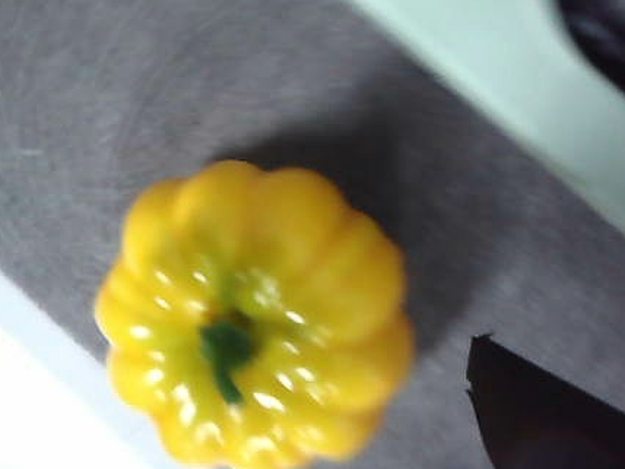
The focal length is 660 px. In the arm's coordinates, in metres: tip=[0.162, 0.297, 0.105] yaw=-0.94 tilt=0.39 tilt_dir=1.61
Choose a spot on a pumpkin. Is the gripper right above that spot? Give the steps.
Pumpkin: pixel (254, 316)
Spot straight below the gripper: (267, 315)
Error right in the image: about -0.003 m
Error up in the image: about -0.001 m
Image right, in the arm's axes = (cos(yaw), sin(yaw)) = (cos(-0.94), sin(-0.94)) = (0.590, -0.808)
Image up, in the arm's axes = (-sin(yaw), cos(yaw)) = (0.808, 0.590)
Move = error right * image right + error up * image up = -0.003 * (0.590, -0.808) + (-0.001) * (0.808, 0.590) = (-0.003, 0.002) m
Goal = tip + move = (0.162, 0.297) + (-0.003, 0.002) = (0.159, 0.299) m
Distance to move = sqrt((-0.003)^2 + 0.002^2) = 0.004 m
Lined up (within 0.02 m)? 0.004 < 0.02, so yes
